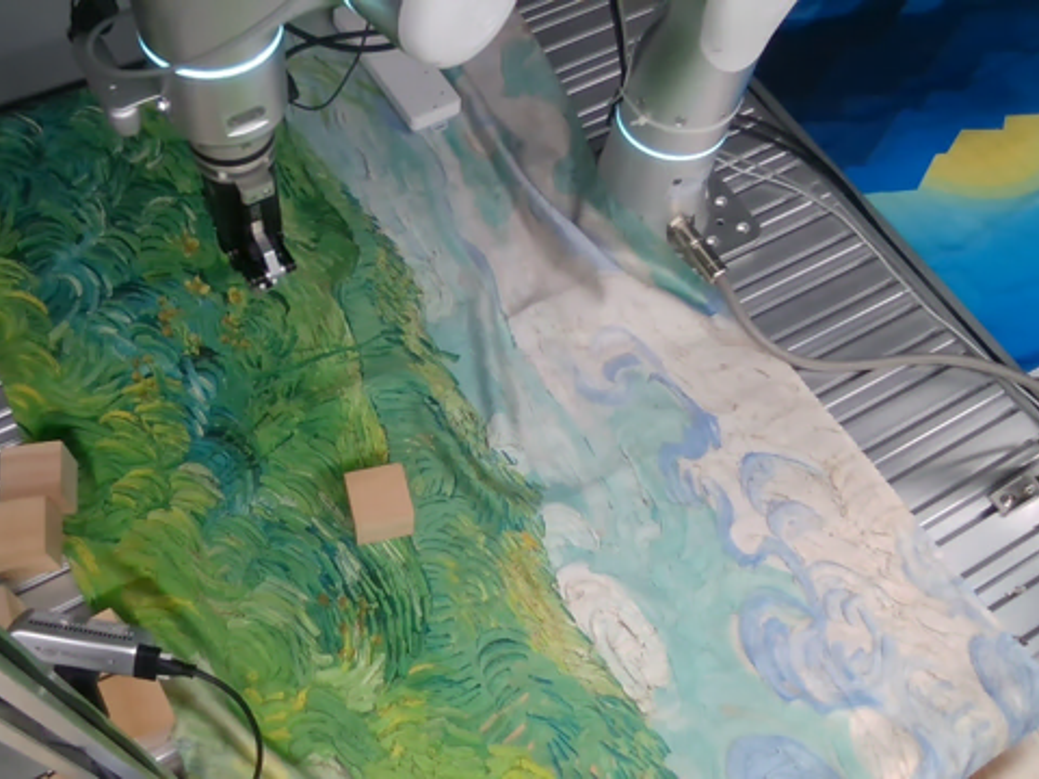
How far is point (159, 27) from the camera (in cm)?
65.2
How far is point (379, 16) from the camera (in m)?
0.645
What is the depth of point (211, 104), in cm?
70.7
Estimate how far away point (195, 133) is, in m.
0.735
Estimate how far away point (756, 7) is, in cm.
89.6
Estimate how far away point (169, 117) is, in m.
0.739
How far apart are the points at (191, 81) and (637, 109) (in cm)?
53.2
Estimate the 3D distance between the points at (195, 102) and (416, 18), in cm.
18.0
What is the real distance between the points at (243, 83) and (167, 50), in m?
0.057
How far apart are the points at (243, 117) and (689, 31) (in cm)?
45.9
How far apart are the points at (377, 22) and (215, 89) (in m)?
0.126
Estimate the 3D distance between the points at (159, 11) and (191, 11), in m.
0.023
